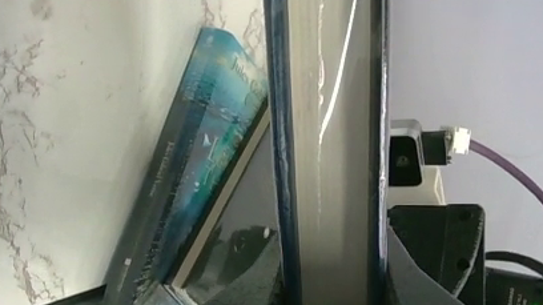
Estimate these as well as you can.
Can u tell how long the blue book is
No need to be exact. -> ~7 inches
With the gripper opened to 5 inches, will the blue book fit between the fingers? True or false? -> True
Depth to the blue book, please. No need to be exact. -> ~15 inches
